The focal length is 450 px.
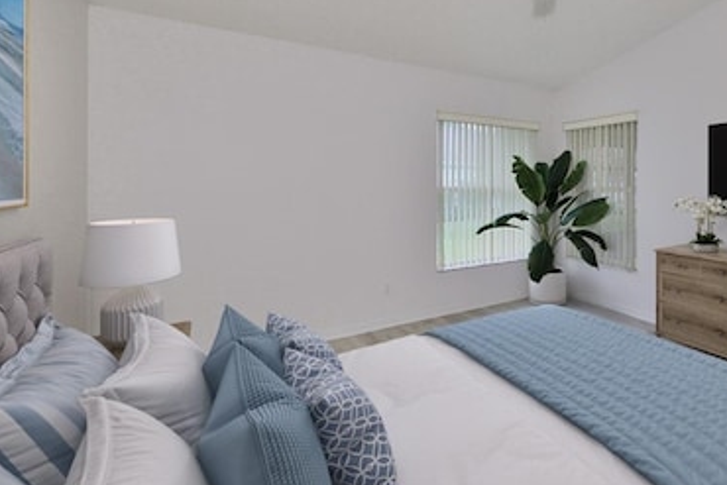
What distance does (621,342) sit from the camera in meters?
1.78

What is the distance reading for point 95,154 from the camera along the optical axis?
10.3 ft

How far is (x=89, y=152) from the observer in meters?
3.11

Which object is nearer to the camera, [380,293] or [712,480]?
[712,480]

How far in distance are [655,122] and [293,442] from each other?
384cm

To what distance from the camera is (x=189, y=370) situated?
1464 mm

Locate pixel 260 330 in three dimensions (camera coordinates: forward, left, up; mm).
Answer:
(1679, 303, -277)

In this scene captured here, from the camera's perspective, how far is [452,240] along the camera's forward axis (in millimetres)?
4354

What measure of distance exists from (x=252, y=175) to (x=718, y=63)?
3.65 metres

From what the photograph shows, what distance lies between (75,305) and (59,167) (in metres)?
0.71

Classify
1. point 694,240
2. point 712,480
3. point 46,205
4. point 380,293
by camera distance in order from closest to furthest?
point 712,480 → point 46,205 → point 694,240 → point 380,293

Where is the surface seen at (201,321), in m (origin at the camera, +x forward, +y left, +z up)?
(3.56, 1.02, -0.50)

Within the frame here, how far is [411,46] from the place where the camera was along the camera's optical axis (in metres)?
3.54

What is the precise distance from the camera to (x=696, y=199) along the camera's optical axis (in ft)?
10.3

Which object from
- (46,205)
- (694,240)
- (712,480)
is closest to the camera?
(712,480)

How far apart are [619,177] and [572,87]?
110 centimetres

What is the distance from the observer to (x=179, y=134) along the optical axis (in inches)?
131

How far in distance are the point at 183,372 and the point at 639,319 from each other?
384cm

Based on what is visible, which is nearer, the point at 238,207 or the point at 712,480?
the point at 712,480

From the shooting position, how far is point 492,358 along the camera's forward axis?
1.75 m

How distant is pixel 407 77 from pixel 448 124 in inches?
23.8

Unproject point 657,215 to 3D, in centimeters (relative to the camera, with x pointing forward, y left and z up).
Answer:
(351, -262, 23)
